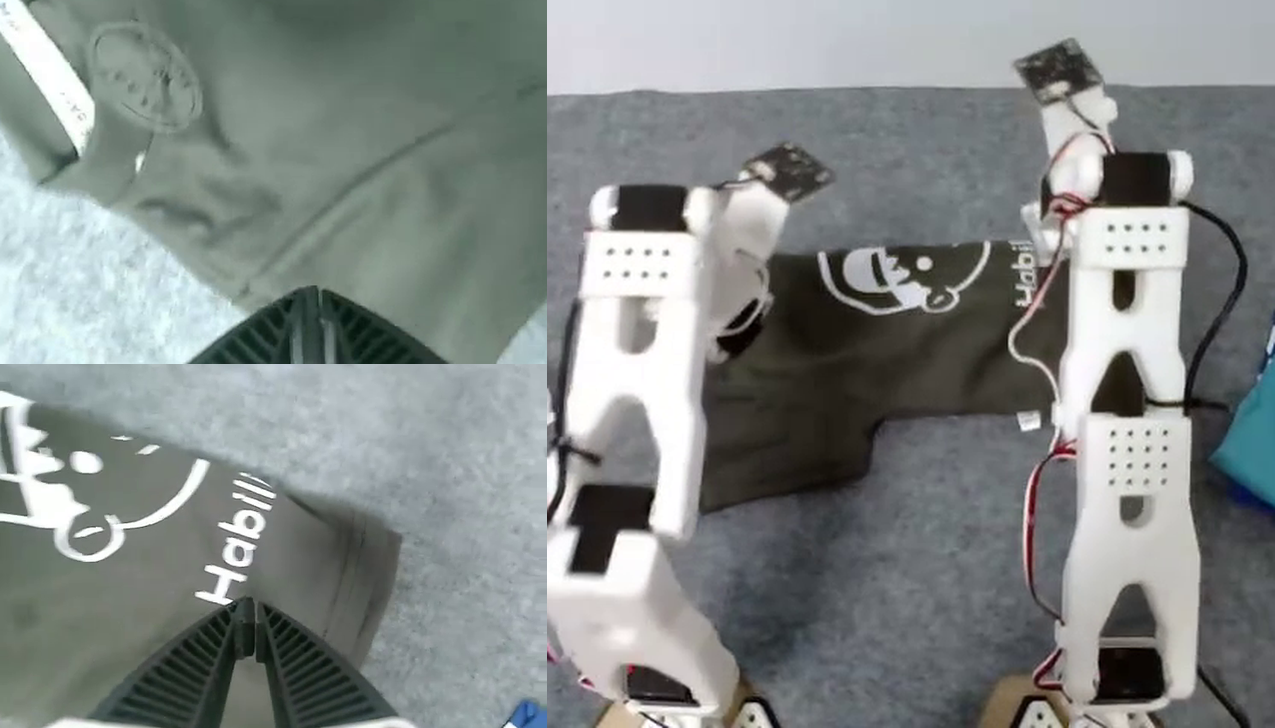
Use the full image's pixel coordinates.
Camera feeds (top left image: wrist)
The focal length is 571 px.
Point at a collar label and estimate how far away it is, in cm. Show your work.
Location: (43, 65)
Opposite edges: (32, 79), (65, 58)
Apparent span = √((65 − 32)² + (79 − 58)²) = 39 px
True span ≈ 1.2 cm
Distance = focal length × true span / apparent span = 571 × 1.2 / 39 = 17.6 cm
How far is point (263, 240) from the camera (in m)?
0.20
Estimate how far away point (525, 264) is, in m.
0.21
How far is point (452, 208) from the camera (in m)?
0.20
